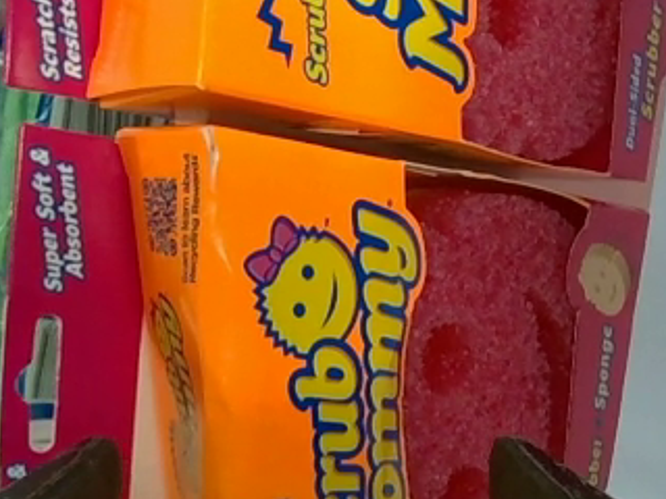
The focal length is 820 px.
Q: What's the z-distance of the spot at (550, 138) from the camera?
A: That's 19.0 cm.
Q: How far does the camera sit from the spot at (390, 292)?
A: 15.9 cm.
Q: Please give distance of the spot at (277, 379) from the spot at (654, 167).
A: The distance is about 12.5 cm.
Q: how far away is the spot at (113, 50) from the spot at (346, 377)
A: approx 7.4 cm
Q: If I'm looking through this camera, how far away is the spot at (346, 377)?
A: Around 15.2 cm.
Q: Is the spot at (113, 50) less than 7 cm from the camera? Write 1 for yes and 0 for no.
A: 0
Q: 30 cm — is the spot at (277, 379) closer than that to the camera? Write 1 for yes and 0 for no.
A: 1
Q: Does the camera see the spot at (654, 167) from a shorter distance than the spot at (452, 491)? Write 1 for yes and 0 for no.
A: 0
